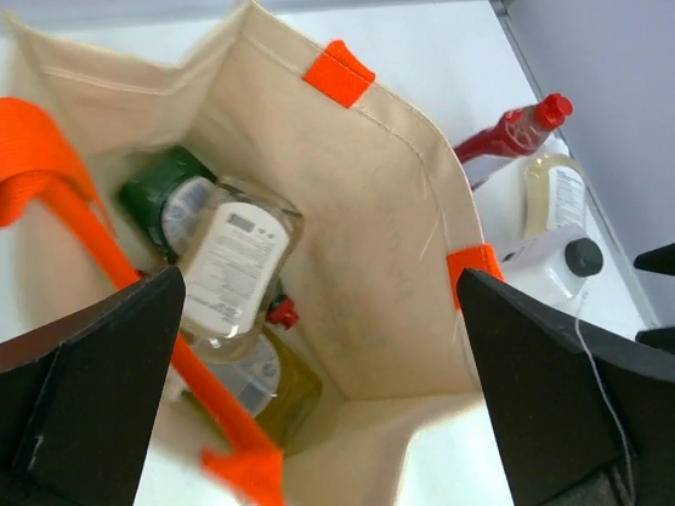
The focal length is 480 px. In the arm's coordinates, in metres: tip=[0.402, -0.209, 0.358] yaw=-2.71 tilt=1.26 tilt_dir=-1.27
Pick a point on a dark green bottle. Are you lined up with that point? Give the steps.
Dark green bottle: at (153, 186)
Spot straight below the gripper: (204, 354)
Gap right in the picture ≈ -0.057 m
Gap up in the picture ≈ 0.149 m
Picture right, in the arm's axes = (cos(yaw), sin(yaw)) = (cos(-2.71), sin(-2.71)) = (-0.908, -0.418)
Picture up, in the arm's axes = (-sin(yaw), cos(yaw)) = (0.418, -0.908)
Move = gap right × picture right + gap up × picture up = -0.057 × (-0.908, -0.418) + 0.149 × (0.418, -0.908) = (0.114, -0.111) m
New position = tip + move = (0.402, -0.209) + (0.114, -0.111) = (0.516, -0.320) m
Distance to move = √(0.114² + (-0.111)²) = 0.159 m
Lined up (within 0.02 m)? 0.159 ≥ 0.02, so no
